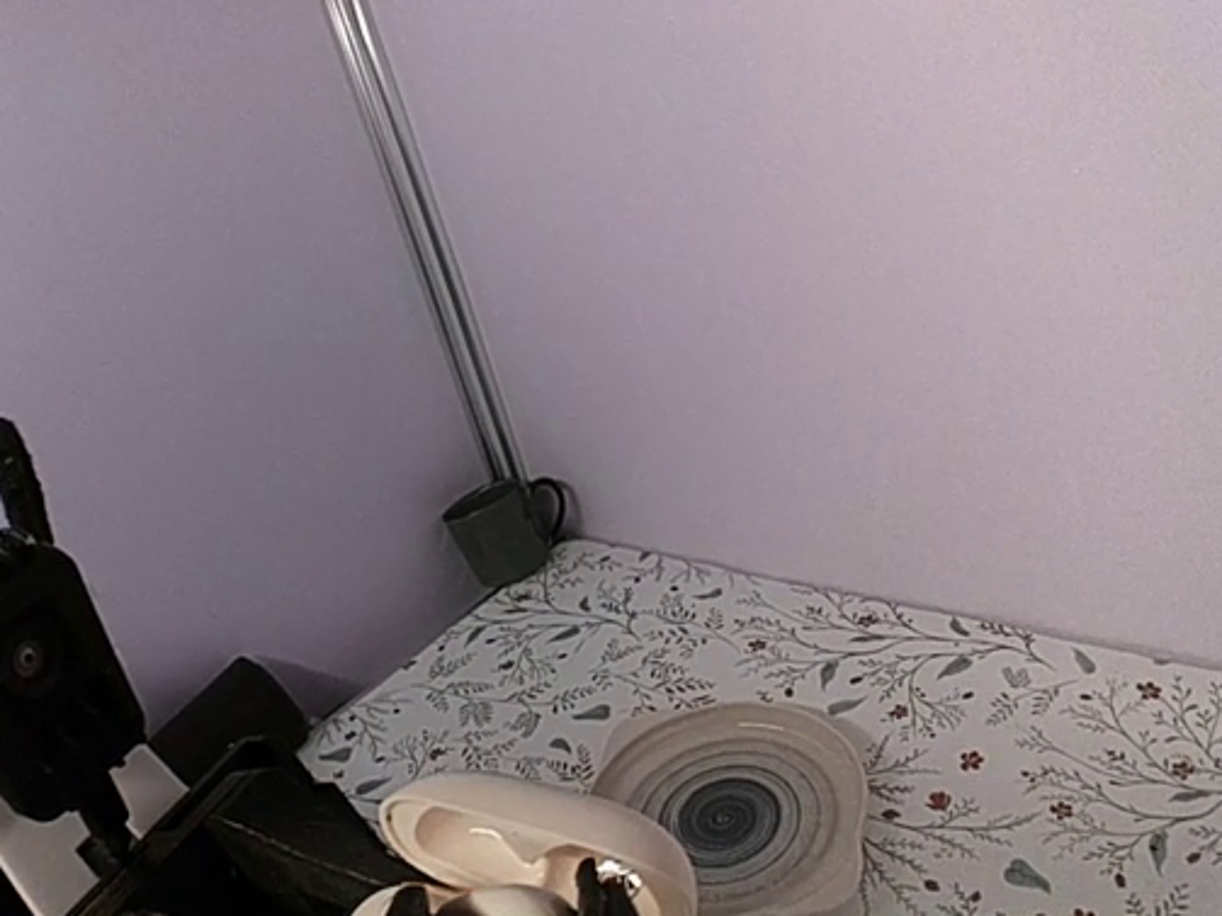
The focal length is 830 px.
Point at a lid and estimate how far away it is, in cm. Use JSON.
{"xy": [467, 827], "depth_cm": 12.2}
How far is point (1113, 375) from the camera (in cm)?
41.4
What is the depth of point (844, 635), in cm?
61.3
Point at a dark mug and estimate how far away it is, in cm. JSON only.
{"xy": [501, 533], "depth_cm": 84.6}
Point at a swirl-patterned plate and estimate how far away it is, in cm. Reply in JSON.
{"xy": [754, 788], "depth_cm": 49.9}
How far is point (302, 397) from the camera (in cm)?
76.0
